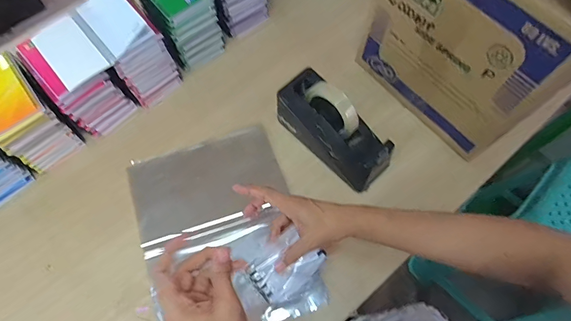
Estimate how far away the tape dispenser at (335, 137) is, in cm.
59.2
